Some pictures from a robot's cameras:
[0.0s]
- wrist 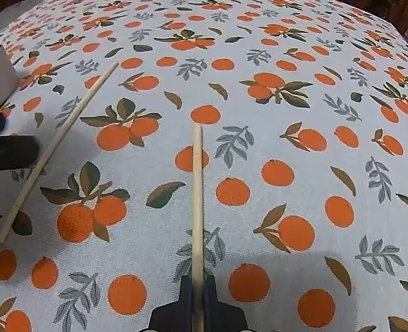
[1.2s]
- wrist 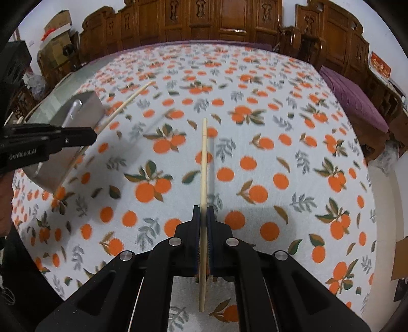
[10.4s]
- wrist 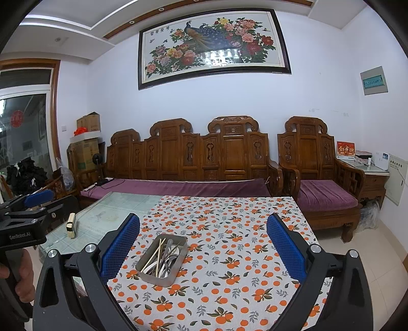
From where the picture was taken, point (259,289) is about 340mm away.
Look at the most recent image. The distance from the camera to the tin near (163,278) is 363mm.
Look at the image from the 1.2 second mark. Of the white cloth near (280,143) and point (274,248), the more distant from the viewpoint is the white cloth near (280,143).
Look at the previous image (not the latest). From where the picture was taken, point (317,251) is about 124mm away.
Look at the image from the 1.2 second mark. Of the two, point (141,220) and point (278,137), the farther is point (278,137).
